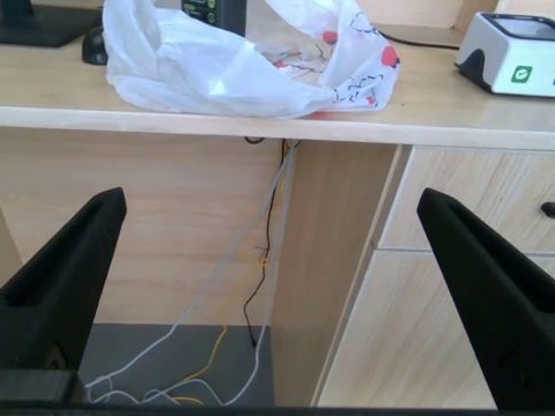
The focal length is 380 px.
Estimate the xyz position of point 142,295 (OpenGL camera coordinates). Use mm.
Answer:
(-417, -270, -1111)

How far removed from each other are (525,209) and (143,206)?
780mm

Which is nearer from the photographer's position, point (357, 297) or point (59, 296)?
point (59, 296)

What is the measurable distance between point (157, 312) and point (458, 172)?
1.027 meters

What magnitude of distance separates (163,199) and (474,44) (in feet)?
2.314

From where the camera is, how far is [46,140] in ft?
2.618

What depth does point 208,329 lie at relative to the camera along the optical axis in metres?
1.169

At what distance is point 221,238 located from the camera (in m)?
0.990

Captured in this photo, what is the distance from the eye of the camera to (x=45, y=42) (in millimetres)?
445

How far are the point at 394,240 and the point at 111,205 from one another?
0.371 meters

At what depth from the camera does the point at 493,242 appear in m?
0.109

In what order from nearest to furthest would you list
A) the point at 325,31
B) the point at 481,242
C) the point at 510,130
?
the point at 481,242 → the point at 510,130 → the point at 325,31

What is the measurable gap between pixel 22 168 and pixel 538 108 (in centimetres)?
97.2

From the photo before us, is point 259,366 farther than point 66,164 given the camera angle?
Yes

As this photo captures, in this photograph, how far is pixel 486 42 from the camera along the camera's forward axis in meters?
0.438

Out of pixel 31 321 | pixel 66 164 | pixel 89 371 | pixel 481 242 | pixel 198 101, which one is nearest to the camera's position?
pixel 31 321

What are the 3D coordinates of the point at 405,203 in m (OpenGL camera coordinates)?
(0.132, 0.004, -0.402)

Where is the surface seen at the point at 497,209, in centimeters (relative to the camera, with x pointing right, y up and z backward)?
(23.8, -0.2, -42.6)

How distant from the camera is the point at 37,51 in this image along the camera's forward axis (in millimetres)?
437

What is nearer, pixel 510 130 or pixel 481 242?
pixel 481 242

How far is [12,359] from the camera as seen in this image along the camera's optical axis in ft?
0.202

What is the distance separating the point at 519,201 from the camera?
0.420 m

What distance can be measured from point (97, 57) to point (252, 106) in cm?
25.2
